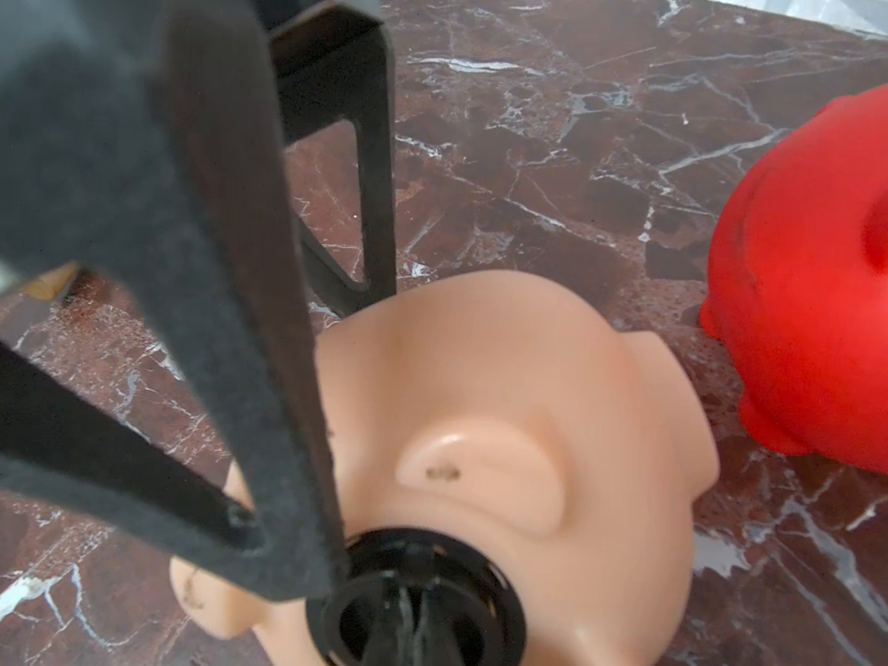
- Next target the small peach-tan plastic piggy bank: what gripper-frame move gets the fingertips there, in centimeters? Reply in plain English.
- In the end effector's own frame, reaching the small peach-tan plastic piggy bank takes a move of 1.9cm to the right, 3.8cm up and 0.1cm forward.
